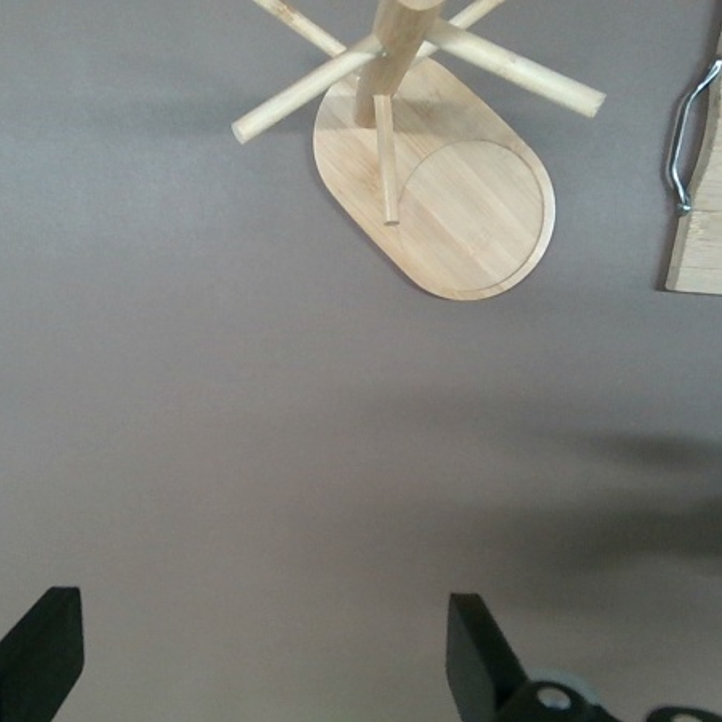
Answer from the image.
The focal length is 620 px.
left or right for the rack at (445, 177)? right
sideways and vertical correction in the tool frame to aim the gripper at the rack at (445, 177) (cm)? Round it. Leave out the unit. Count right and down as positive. [12, -20]
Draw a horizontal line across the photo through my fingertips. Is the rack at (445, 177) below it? no
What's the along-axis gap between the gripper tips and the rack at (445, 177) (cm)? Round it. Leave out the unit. 36
